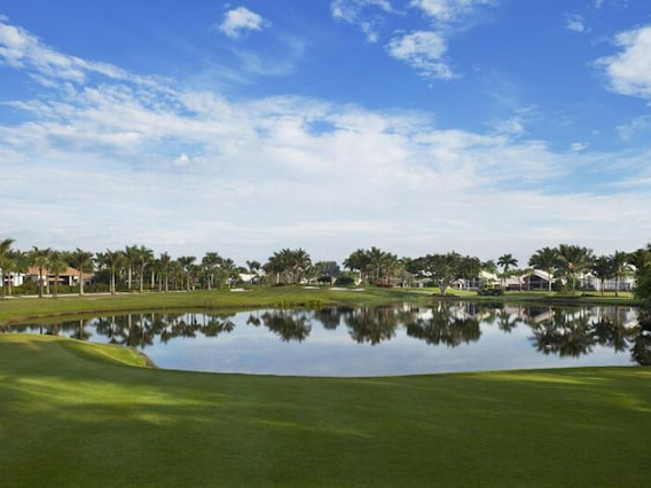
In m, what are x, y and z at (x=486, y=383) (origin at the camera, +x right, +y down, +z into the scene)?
(5.11, 4.42, 15.60)

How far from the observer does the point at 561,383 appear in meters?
15.5

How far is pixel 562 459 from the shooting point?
26.6 feet

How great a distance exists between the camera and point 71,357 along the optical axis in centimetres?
2153

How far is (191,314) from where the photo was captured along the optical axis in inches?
2828

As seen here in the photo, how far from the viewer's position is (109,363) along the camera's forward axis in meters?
20.8

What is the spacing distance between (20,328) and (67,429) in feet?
158

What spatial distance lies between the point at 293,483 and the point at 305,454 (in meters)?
1.21

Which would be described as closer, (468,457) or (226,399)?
(468,457)

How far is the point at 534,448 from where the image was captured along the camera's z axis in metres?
8.68

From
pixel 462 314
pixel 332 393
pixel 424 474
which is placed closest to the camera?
pixel 424 474

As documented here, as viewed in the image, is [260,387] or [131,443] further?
[260,387]

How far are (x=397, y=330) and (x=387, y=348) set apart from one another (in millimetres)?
14267

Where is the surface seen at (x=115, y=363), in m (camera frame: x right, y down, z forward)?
(-9.03, 5.15, 21.36)

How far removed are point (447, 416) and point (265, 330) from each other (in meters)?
43.6

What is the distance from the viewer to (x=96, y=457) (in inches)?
328

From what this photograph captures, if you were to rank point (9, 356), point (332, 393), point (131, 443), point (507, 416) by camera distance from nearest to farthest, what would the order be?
1. point (131, 443)
2. point (507, 416)
3. point (332, 393)
4. point (9, 356)

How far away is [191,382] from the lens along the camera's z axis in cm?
1503

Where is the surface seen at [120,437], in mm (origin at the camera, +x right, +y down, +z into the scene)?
(-3860, 3650, 9390)

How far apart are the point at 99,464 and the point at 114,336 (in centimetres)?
4246

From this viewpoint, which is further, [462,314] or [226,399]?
[462,314]

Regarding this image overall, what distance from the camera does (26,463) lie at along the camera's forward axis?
8.17 metres

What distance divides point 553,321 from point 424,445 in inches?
2442
